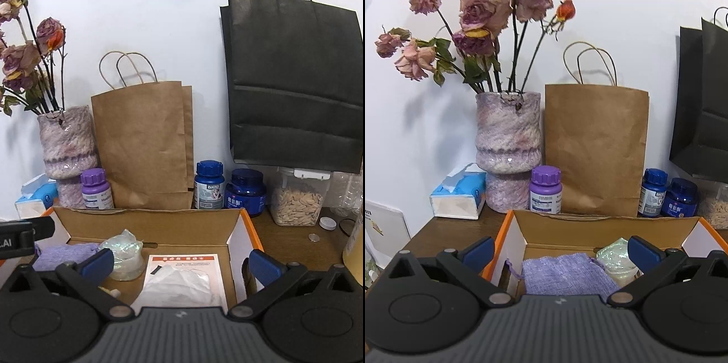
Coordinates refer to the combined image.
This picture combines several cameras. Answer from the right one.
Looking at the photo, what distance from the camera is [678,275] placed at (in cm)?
7.4

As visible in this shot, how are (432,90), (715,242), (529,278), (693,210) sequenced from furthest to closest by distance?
(432,90), (693,210), (715,242), (529,278)

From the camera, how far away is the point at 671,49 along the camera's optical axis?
33.2 cm

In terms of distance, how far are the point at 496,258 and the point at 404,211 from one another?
2.148ft

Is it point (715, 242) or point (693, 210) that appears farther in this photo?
point (693, 210)

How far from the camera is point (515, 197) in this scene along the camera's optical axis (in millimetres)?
411

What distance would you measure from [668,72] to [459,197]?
1.679 ft

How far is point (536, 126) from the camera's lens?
1.248 ft

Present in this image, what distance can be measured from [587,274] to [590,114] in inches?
10.82

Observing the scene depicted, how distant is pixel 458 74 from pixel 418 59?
225 mm

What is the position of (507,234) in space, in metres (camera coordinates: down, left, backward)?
(0.069, 0.051, -0.267)

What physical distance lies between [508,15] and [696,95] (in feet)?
1.145

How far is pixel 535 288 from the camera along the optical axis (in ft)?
0.643

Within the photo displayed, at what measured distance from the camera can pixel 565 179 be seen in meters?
0.426

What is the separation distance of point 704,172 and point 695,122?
0.096m

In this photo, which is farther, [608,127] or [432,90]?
[432,90]

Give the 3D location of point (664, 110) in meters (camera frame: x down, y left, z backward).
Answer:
(-0.162, -0.261, -0.392)

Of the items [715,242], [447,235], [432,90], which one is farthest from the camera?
[432,90]

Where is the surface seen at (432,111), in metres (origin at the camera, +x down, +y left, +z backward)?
(-0.192, 0.315, -0.489)

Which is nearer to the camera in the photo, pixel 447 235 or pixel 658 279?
pixel 658 279

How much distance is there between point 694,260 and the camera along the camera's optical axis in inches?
2.94

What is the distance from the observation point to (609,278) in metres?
0.207

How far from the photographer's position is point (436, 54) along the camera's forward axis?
26.2 cm
